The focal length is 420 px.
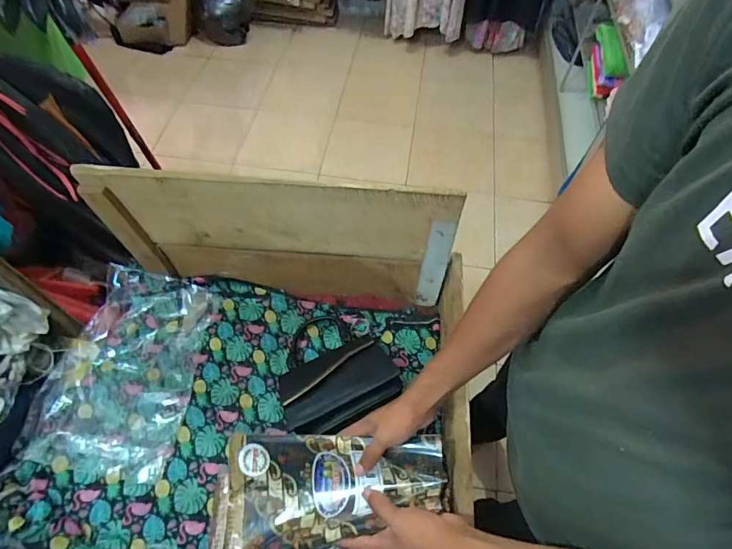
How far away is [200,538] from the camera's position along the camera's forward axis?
0.647 meters

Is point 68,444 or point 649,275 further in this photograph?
point 68,444

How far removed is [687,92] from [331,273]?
654mm

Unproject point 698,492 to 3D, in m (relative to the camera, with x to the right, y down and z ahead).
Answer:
(0.207, 0.136, 0.250)

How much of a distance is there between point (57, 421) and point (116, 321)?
203 millimetres

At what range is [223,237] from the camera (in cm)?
75.7

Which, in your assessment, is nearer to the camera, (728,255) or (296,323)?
(728,255)

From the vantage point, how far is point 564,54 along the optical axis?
206.2cm

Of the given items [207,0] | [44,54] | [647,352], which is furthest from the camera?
[207,0]

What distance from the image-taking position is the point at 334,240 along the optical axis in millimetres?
742

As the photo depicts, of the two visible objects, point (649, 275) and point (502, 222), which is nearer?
point (649, 275)

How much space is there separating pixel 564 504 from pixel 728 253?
295 millimetres

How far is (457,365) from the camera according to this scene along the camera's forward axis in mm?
488

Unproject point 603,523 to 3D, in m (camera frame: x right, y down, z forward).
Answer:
(0.200, 0.209, 0.340)

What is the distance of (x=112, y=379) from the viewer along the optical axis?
0.773 metres

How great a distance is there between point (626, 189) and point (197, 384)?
73.7 centimetres

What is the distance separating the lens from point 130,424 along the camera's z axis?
0.731m

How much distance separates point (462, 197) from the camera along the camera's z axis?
0.605 metres

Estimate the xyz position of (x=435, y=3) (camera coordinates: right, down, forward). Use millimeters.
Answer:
(418, -1610, 2496)

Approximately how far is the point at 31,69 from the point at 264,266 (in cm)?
57.3

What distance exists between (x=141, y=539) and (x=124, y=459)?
0.131 meters

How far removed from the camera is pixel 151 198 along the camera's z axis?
0.686 meters

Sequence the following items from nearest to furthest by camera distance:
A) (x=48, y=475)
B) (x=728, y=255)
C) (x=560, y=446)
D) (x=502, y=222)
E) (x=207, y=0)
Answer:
1. (x=728, y=255)
2. (x=560, y=446)
3. (x=48, y=475)
4. (x=502, y=222)
5. (x=207, y=0)
